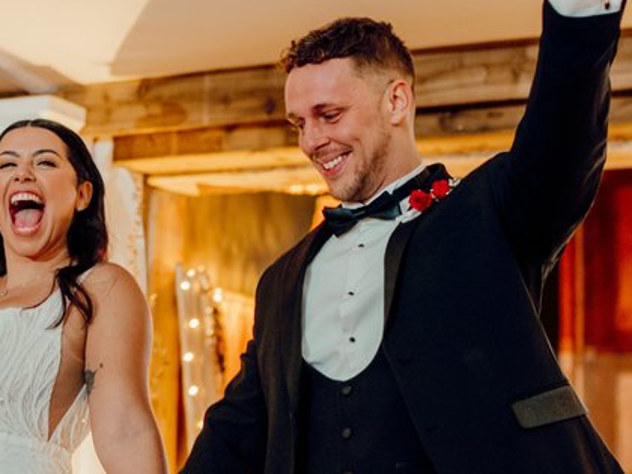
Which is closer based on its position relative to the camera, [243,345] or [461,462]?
[461,462]

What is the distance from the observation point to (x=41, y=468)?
2.74 m

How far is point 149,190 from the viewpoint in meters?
5.15

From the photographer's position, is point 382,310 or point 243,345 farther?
point 243,345

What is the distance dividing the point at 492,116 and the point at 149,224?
4.29 ft

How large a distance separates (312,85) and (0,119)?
3.10m

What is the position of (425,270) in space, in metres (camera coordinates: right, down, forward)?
(0.15, 0.05, 2.00)

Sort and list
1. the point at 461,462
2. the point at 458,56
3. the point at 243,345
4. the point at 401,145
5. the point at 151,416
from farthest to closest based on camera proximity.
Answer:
the point at 243,345 → the point at 458,56 → the point at 151,416 → the point at 401,145 → the point at 461,462

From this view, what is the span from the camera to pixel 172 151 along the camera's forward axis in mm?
4949

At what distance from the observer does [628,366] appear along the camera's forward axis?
6531mm

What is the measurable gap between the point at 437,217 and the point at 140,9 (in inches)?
95.8

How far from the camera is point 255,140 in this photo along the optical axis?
4.82 meters

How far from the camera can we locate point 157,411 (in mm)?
4959

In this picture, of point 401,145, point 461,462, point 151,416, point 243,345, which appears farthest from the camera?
point 243,345

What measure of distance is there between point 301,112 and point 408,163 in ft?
0.61

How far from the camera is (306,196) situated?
19.3 ft

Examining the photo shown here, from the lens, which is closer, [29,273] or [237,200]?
[29,273]

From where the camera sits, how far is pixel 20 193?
290cm

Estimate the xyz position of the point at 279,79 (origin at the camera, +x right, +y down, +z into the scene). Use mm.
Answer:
(-118, -506, 4687)

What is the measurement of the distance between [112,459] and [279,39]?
2.07 m

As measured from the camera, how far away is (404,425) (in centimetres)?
193

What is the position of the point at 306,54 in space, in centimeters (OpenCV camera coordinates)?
(-1, -27, 214)

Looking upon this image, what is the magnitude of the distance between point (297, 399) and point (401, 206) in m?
0.32
